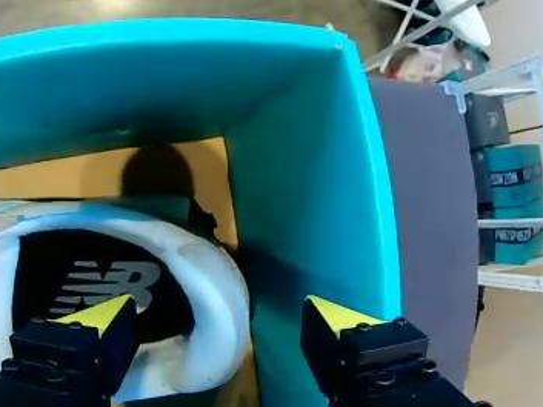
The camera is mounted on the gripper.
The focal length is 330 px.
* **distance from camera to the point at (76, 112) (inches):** 4.1
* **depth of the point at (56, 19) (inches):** 31.0
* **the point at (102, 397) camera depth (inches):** 2.8
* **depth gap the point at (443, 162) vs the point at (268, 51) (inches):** 9.5
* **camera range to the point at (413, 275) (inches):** 12.0
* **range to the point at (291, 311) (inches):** 6.3
